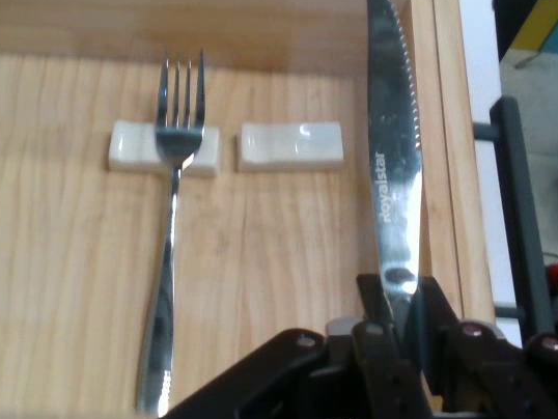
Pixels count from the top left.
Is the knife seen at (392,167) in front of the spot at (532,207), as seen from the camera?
Yep

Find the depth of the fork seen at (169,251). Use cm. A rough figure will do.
41 cm

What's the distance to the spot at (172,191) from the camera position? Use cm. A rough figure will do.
42 cm

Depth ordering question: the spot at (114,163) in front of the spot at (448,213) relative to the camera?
Nope

